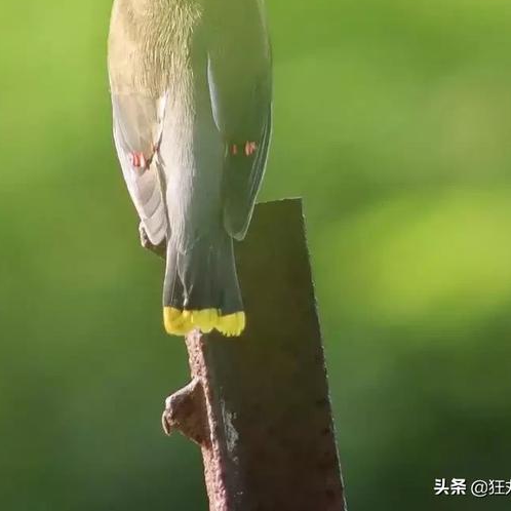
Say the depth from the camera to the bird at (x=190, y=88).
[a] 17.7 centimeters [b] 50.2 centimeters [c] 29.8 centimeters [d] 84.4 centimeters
[b]
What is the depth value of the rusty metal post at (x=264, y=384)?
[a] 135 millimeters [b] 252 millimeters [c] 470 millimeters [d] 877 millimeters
[c]
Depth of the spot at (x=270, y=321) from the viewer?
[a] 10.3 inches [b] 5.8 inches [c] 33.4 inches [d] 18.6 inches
[d]
